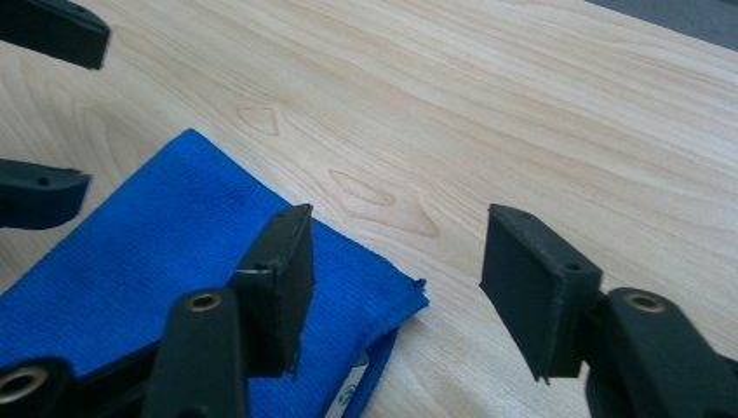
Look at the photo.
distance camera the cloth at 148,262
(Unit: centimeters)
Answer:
16.1
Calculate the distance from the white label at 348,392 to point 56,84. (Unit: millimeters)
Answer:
251
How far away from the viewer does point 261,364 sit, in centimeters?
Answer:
7.3
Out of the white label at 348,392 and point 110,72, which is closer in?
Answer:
white label at 348,392
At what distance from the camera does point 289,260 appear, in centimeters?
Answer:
7.6
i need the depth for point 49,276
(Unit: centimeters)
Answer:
15.3
